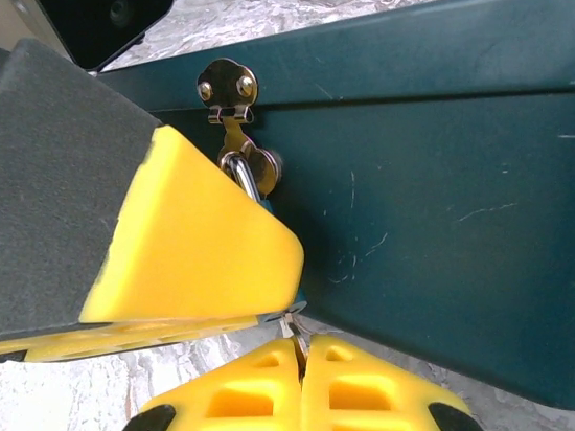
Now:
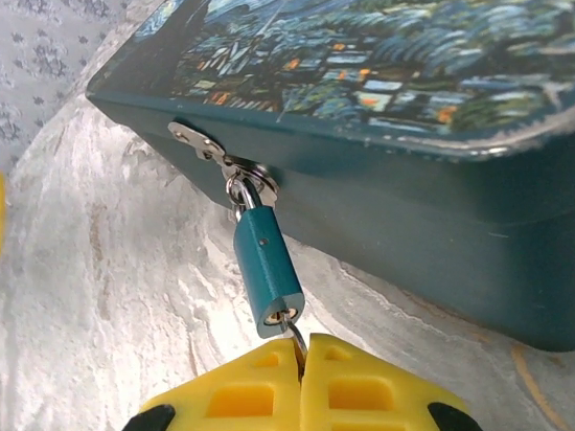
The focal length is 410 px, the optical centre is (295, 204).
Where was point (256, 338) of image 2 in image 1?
hidden
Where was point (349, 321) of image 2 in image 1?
hidden
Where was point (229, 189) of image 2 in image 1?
moved
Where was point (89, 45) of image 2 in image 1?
hidden
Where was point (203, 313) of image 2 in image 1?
[147, 363]
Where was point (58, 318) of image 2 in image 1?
out of view
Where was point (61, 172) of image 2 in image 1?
hidden
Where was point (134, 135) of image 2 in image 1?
hidden
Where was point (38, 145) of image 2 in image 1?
out of view
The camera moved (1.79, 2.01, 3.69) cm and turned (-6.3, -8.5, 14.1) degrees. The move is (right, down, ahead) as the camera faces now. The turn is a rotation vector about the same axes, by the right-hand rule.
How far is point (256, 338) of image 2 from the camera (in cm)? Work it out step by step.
Match in image 1: hidden, so can't triangulate
Estimated depth: about 16.6 cm
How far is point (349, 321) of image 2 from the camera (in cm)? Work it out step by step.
Match in image 1: hidden, so can't triangulate
Estimated depth: about 14.5 cm
